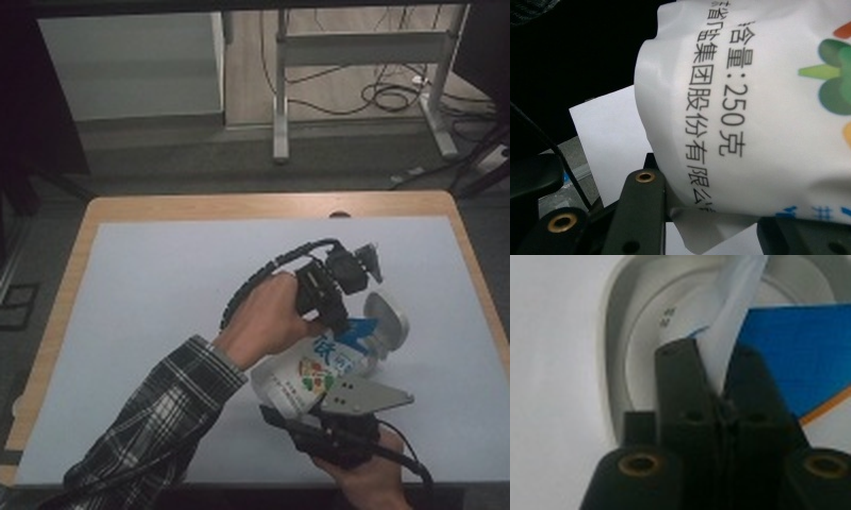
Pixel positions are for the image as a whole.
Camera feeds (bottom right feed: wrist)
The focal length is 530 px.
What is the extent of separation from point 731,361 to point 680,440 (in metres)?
0.038

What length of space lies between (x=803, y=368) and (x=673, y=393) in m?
0.042

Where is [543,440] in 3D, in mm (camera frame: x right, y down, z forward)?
(-61, 26, 235)

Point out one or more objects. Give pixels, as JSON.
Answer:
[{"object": "pale wipe", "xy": [751, 256]}]

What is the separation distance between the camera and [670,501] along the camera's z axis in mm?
70

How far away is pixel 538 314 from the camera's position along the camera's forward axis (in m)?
0.234

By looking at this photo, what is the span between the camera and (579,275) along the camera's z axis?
23.7 cm

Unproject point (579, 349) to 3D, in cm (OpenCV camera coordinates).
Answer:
(-4.5, -1.5, 23.7)

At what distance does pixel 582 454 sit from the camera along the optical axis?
0.776ft

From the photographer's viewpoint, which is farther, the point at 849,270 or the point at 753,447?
the point at 849,270

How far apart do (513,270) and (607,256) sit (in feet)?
0.136

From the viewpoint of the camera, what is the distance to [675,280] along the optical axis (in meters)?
0.148

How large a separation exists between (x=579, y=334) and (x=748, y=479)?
6.45 inches

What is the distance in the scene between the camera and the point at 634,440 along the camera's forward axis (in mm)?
97

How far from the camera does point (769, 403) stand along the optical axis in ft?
0.317

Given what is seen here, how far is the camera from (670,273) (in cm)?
14.4

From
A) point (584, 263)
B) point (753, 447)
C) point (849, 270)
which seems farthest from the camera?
point (584, 263)
